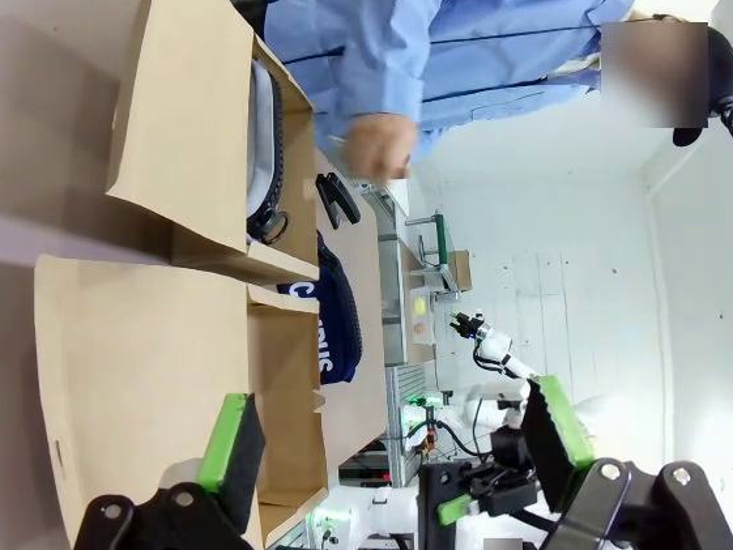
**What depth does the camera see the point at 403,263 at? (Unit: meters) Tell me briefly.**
The distance between the lens and the point at 403,263 is 2.128 metres.

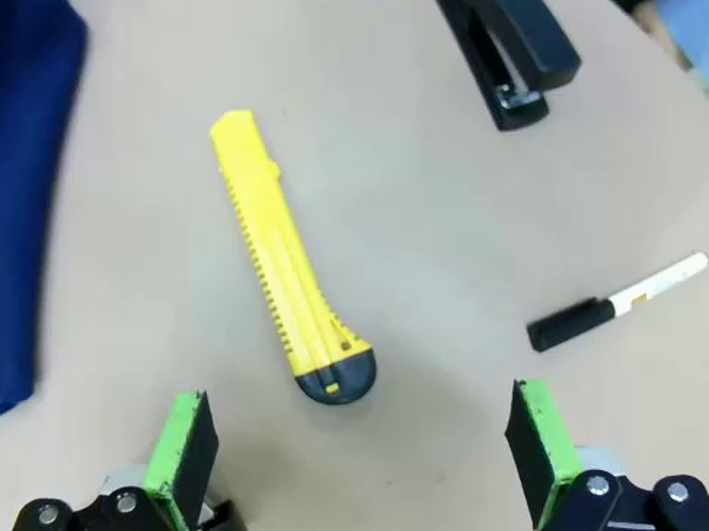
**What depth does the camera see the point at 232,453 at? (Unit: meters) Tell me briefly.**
The distance between the lens and the point at 232,453 is 0.230 metres.

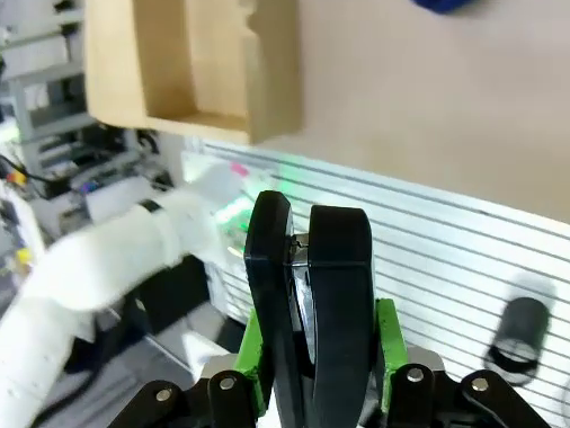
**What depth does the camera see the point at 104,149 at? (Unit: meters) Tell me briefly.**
The distance between the lens and the point at 104,149 is 2.215 metres.

